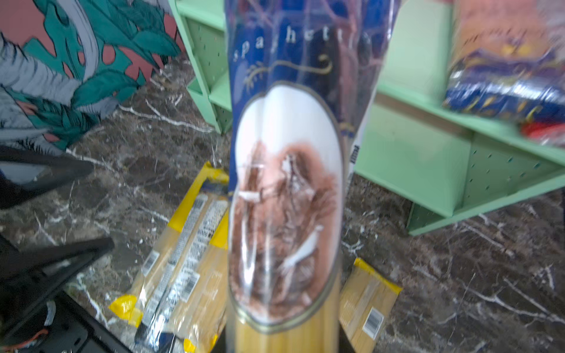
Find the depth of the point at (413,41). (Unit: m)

0.242 metres

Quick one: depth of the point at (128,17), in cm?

54.5 centimetres

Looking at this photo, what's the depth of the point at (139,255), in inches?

15.7 inches

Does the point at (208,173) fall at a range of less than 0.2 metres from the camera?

no

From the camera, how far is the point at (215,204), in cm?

38.3 centimetres

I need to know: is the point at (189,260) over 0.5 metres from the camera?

no

